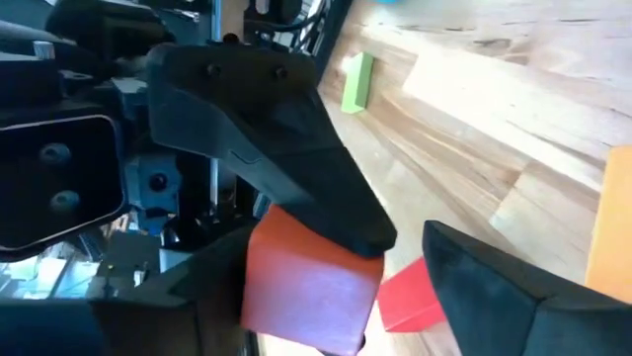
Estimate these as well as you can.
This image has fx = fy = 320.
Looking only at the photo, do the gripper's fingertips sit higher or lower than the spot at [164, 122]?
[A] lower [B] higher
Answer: A
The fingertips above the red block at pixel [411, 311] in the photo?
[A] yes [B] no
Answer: A
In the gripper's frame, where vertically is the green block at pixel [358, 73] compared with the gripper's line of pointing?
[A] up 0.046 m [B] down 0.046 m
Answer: A
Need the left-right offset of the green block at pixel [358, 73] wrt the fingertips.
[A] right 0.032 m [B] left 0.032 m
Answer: A
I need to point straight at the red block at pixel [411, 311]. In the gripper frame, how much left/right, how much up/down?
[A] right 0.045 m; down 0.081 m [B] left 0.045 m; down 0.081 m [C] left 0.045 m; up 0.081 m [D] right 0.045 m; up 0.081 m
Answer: A
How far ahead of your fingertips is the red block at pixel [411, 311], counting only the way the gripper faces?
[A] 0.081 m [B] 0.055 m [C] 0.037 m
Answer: B
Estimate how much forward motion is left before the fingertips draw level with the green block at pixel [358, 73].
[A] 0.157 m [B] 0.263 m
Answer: B
